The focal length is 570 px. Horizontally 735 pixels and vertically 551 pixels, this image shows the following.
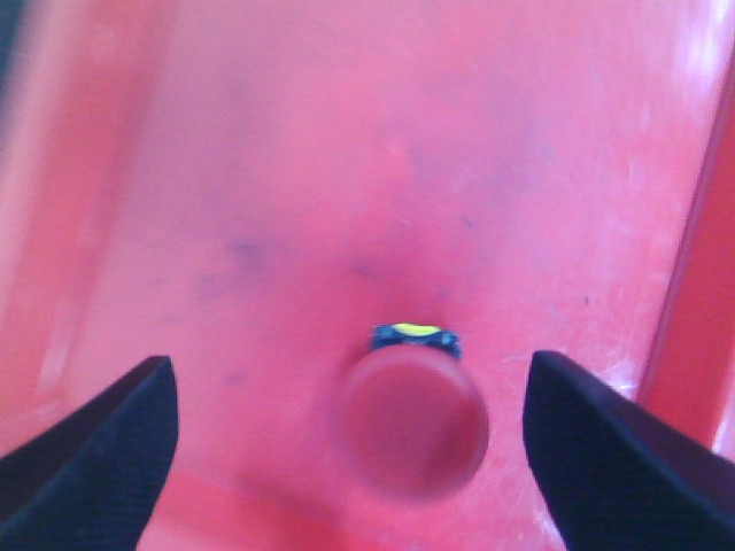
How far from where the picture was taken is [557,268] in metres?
0.215

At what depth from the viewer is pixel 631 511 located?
0.243 feet

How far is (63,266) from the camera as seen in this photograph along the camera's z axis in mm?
238

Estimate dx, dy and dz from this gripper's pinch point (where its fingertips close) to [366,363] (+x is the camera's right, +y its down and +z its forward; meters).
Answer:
(0.003, 0.000, 0.032)

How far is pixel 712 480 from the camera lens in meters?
0.076

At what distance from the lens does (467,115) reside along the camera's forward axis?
0.733ft

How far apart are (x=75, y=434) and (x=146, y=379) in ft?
0.071

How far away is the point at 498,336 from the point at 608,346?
0.039 meters

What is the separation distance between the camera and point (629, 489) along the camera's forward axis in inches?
2.94

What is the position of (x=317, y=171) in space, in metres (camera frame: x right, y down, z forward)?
(-0.015, -0.032, 0.231)

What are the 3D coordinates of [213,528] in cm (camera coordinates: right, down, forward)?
(-5.2, 10.2, 20.9)

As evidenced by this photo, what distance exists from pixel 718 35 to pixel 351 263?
155 millimetres

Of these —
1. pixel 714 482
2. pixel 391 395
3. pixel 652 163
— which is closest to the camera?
pixel 714 482

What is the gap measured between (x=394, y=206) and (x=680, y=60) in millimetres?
117

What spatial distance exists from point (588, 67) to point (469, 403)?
5.71 inches

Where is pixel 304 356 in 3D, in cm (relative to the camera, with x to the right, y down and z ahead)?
(-2.0, 4.2, 22.6)

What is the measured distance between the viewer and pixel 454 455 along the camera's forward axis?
142mm

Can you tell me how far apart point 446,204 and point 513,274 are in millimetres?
37

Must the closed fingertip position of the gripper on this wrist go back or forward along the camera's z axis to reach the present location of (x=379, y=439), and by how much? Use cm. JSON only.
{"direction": "forward", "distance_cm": 2.5}

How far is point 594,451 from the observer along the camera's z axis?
85 mm

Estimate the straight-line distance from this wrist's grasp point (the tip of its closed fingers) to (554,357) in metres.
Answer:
0.055

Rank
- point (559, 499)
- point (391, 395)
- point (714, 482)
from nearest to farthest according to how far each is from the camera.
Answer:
point (714, 482) → point (559, 499) → point (391, 395)

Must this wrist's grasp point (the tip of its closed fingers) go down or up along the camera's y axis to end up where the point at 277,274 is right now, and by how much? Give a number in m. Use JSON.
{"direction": "up", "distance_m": 0.020}

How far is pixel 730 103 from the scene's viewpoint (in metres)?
0.198

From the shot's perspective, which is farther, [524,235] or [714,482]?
[524,235]

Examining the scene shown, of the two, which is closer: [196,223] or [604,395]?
[604,395]
